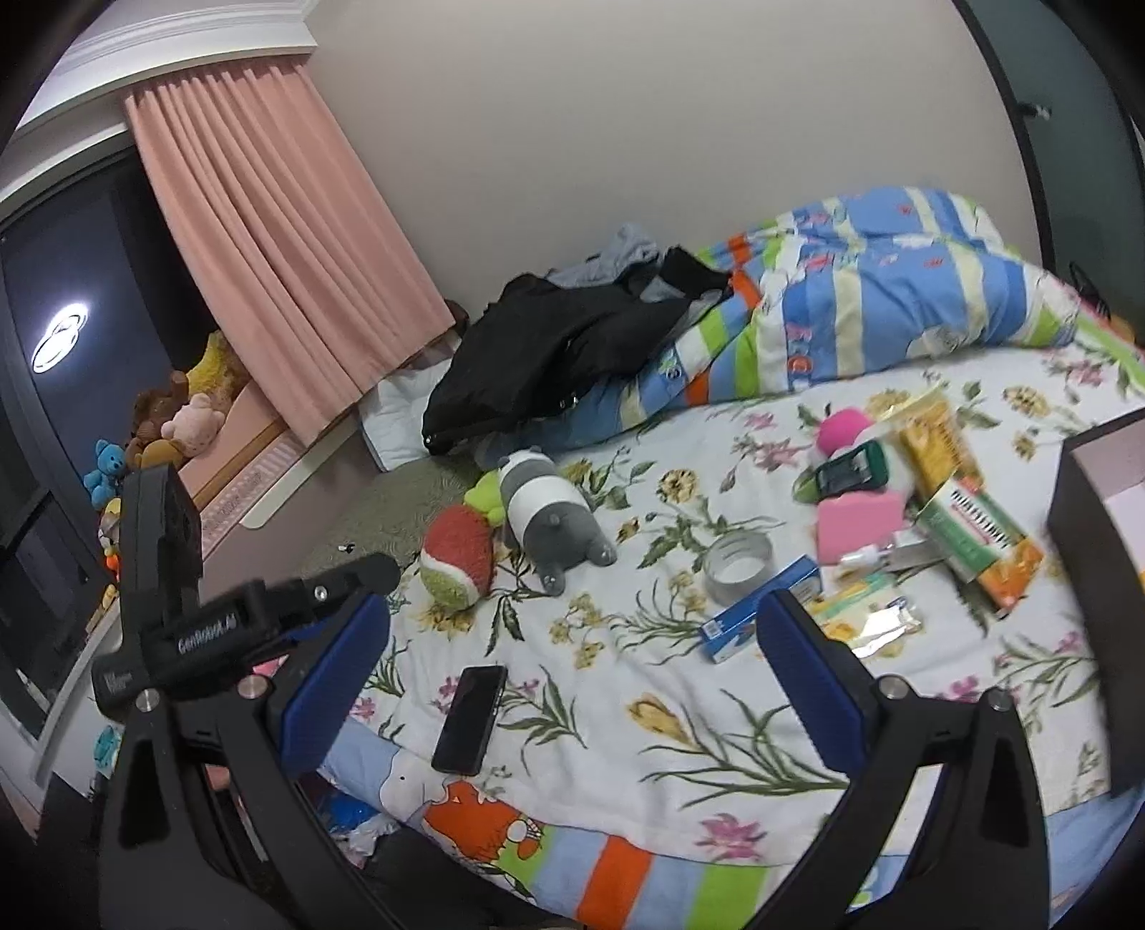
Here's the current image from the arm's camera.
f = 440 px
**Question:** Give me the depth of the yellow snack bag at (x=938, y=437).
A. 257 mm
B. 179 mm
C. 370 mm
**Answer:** C. 370 mm

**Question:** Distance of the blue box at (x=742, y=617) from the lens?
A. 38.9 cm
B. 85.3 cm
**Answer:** A. 38.9 cm

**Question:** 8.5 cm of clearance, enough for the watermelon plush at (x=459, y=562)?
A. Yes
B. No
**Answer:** B. No

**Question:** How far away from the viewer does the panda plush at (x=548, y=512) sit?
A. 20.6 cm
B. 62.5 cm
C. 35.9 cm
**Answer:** B. 62.5 cm

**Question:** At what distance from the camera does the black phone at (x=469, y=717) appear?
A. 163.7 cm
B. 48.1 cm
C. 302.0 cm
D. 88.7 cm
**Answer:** B. 48.1 cm

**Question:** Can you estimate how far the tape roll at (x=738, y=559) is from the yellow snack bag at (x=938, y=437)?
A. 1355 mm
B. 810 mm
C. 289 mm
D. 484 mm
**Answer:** C. 289 mm

